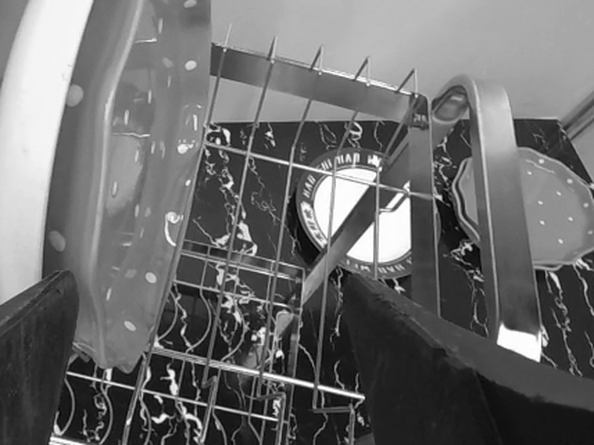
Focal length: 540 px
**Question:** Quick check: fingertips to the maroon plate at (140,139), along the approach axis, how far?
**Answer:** roughly 13.8 cm

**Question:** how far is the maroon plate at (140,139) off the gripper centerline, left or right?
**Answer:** 4.3 cm to the left

